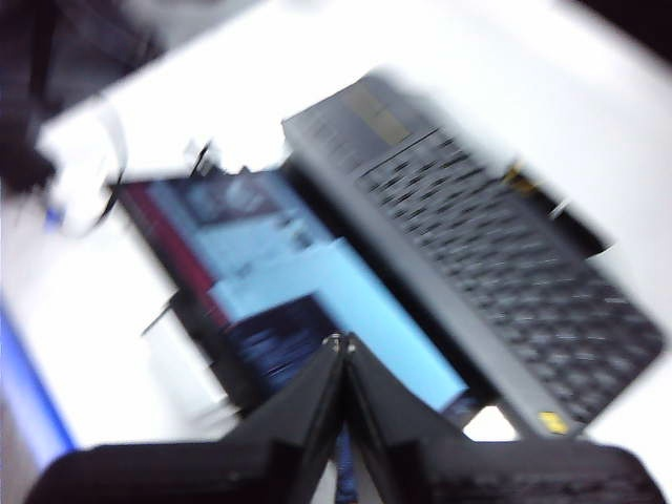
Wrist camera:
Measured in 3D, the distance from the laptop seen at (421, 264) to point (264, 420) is 31.3 cm.
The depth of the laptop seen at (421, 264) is 38.8 cm.
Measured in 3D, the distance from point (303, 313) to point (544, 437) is 18.8 cm.
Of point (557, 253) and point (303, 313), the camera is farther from point (557, 253).
